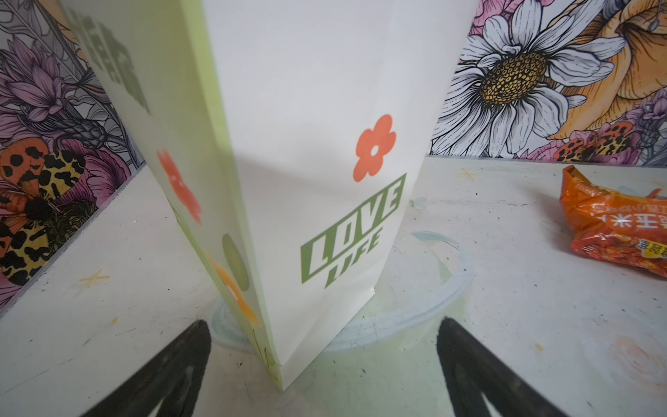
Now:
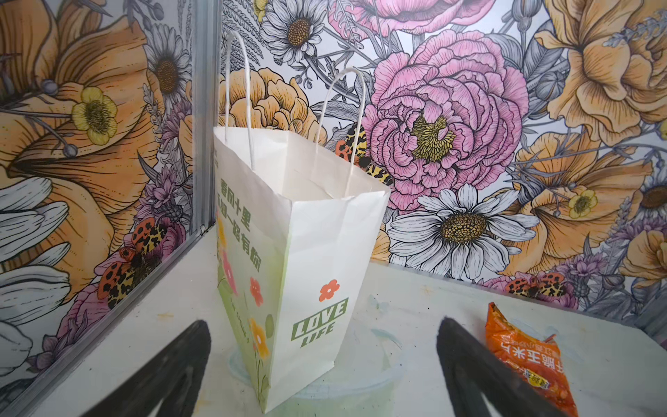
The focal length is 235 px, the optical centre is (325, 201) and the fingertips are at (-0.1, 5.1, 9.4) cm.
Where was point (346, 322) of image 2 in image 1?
[397, 224]
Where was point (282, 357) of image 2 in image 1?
[292, 313]
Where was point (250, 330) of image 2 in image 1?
[218, 276]
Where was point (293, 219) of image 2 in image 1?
out of view
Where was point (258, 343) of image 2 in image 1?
[236, 299]
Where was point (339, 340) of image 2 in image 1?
[384, 255]
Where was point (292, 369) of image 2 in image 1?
[314, 324]
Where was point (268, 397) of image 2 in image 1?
[281, 375]
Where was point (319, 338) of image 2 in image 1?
[357, 263]
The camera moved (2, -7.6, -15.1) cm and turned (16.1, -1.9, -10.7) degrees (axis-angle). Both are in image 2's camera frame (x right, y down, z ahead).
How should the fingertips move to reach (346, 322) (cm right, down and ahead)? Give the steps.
Same point in image 1: (397, 224)
Lens distortion: small
With the camera's turn undone = (397, 224) rotated by (-16.1, 1.9, 10.7) degrees = (399, 310)
Parallax in x = 399 − 346 = 53 px
Pixels from centre = 399 − 325 = 74 px
Depth = (focal length × move right − pixels from centre × move ahead) / parallax = (235 × 2 − 74 × (-15.1)) / 53 = (470 − (-1117.4)) / 53 = 1587.4 / 53 = 30.0 cm
Right of the camera ≈ 2.7 cm
Down from the camera ≈ 14.5 cm
From the fingertips = (right, down, depth) − fingertips = (2.7, 14.5, 30.0) − (-0.1, 5.1, 9.4) = (2.8, 9.4, 20.6) cm
Would closing now pinch that exact spot? no
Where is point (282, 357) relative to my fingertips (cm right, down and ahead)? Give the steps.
Same point in image 1: (292, 313)
Lens distortion: small, but non-square pixels can throw off triangulation
Depth by eye ≈ 24.5 cm
Right of the camera ≈ -4.5 cm
Down from the camera ≈ 15.3 cm
From the fingertips = (right, down, depth) − fingertips = (-4.5, 15.3, 24.5) − (-0.1, 5.1, 9.4) = (-4.4, 10.2, 15.1) cm
Would closing now pinch that exact spot? no
